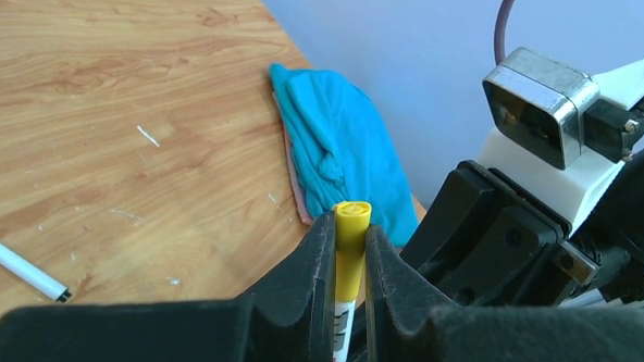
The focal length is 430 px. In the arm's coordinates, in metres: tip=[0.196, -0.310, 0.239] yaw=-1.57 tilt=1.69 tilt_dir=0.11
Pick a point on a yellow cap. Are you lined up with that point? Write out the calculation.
Yellow cap: pixel (353, 215)
Spot straight below the gripper: (351, 229)
Offset right in the image ≈ -0.007 m
Offset up in the image ≈ -0.004 m
Image right, in the arm's axes = (cos(yaw), sin(yaw)) = (cos(-1.57), sin(-1.57)) = (0.001, -1.000)
Image up, in the arm's axes = (-sin(yaw), cos(yaw)) = (1.000, 0.001)
Move = offset right · image right + offset up · image up = -0.007 · (0.001, -1.000) + (-0.004) · (1.000, 0.001) = (-0.004, 0.007) m
Target = tip + move = (0.196, -0.310) + (-0.004, 0.007) = (0.192, -0.303) m
Distance to move = √((-0.004)² + 0.007²) = 0.008 m
Lined up (within 0.02 m)? 0.008 < 0.02, so yes
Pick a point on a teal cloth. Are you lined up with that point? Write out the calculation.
Teal cloth: pixel (345, 159)
Spot straight below the gripper: (351, 229)
Offset right in the image ≈ 0.155 m
Offset up in the image ≈ 0.351 m
Image right, in the arm's axes = (cos(yaw), sin(yaw)) = (cos(-1.57), sin(-1.57)) = (0.001, -1.000)
Image up, in the arm's axes = (-sin(yaw), cos(yaw)) = (1.000, 0.001)
Move = offset right · image right + offset up · image up = 0.155 · (0.001, -1.000) + 0.351 · (1.000, 0.001) = (0.351, -0.155) m
Target = tip + move = (0.196, -0.310) + (0.351, -0.155) = (0.547, -0.465) m
Distance to move = √(0.351² + (-0.155)²) = 0.384 m
Lined up (within 0.02 m)? 0.384 ≥ 0.02, so no
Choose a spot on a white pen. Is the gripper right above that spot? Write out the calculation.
White pen: pixel (19, 265)
Spot straight below the gripper: (351, 229)
Offset right in the image ≈ -0.084 m
Offset up in the image ≈ 0.058 m (measured parallel to the ground, though from here the point appears below the landing spot)
Image right, in the arm's axes = (cos(yaw), sin(yaw)) = (cos(-1.57), sin(-1.57)) = (0.001, -1.000)
Image up, in the arm's axes = (-sin(yaw), cos(yaw)) = (1.000, 0.001)
Move = offset right · image right + offset up · image up = -0.084 · (0.001, -1.000) + 0.058 · (1.000, 0.001) = (0.058, 0.084) m
Target = tip + move = (0.196, -0.310) + (0.058, 0.084) = (0.254, -0.226) m
Distance to move = √(0.058² + 0.084²) = 0.102 m
Lined up (within 0.02 m)? 0.102 ≥ 0.02, so no
